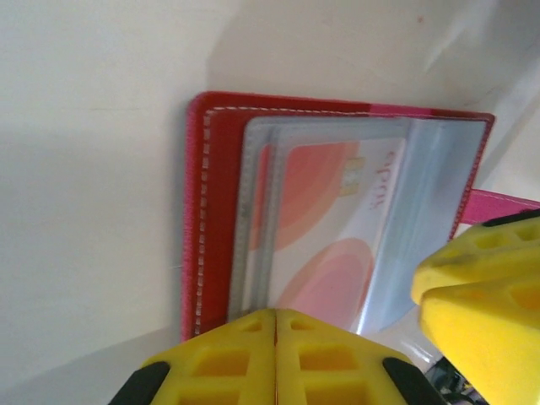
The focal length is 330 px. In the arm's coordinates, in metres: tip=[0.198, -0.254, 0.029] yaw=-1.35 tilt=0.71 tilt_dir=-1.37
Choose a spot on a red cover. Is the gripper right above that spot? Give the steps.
Red cover: at (218, 116)
Spot straight below the gripper: (250, 303)
Offset right in the image ≈ -0.008 m
Offset up in the image ≈ 0.058 m
Image right, in the arm's axes = (cos(yaw), sin(yaw)) = (cos(-1.35), sin(-1.35)) = (0.219, -0.976)
Image up, in the arm's axes = (-sin(yaw), cos(yaw)) = (0.976, 0.219)
Move = offset right × image right + offset up × image up = -0.008 × (0.219, -0.976) + 0.058 × (0.976, 0.219) = (0.055, 0.021) m
New position = tip + move = (0.198, -0.254) + (0.055, 0.021) = (0.253, -0.233) m
Distance to move = √(0.055² + 0.021²) = 0.059 m
Lined up (within 0.02 m)? 0.059 ≥ 0.02, so no
